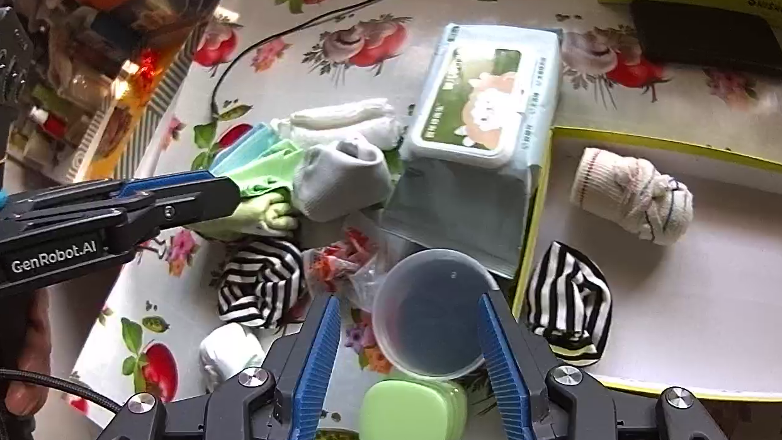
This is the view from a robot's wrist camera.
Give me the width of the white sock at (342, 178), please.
roughly 2.1in

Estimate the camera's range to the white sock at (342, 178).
roughly 10.3in

